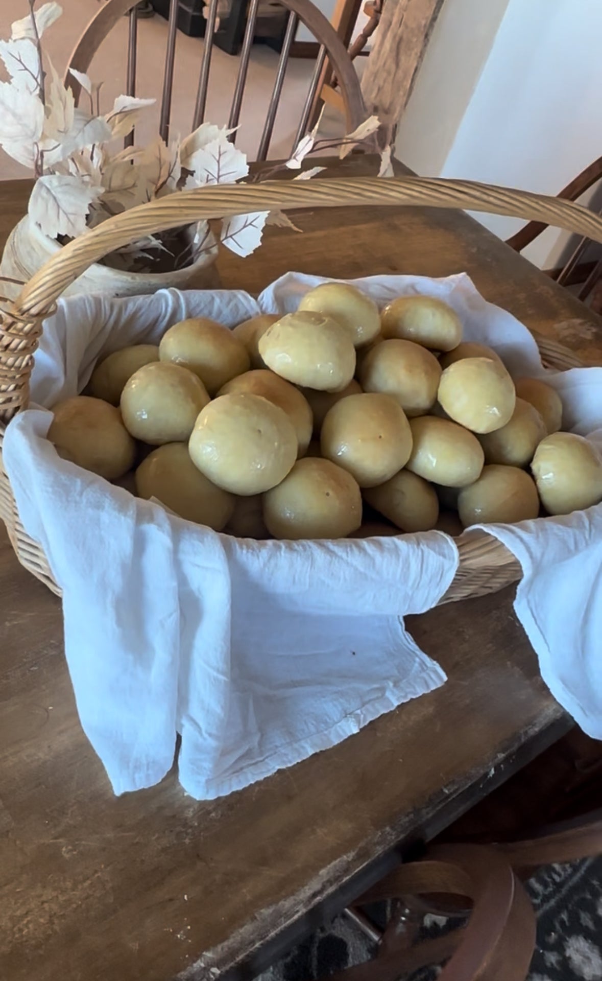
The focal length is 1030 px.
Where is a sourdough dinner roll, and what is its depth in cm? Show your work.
Location: (243, 443)
Opposite edges: (194, 428), (294, 459)
Apparent size = sqrt((294 - 194)^2 + (459 - 428)^2) = 105 px
True size: about 6.8 cm
Distance = focal length * true size / apparent size = 1030 * 6.8 / 105 = 66.7 cm
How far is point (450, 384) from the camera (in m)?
0.77
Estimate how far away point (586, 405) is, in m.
0.88
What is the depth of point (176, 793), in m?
0.64
